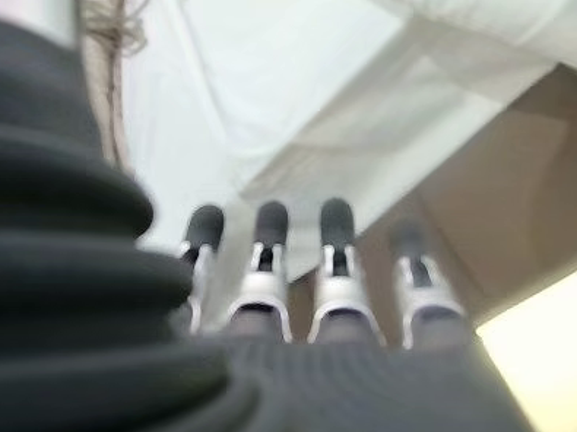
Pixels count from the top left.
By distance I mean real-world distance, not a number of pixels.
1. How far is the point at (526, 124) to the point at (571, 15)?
Around 18.6 cm.
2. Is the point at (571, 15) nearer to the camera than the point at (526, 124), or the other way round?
The point at (571, 15).
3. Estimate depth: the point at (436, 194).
Around 52.2 cm.
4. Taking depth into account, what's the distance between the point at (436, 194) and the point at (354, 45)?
Around 20.2 cm.
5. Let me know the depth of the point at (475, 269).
Around 48.1 cm.
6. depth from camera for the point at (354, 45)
Around 43.9 cm.
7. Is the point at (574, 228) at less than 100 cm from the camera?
Yes.
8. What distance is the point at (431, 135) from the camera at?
Around 49.9 cm.
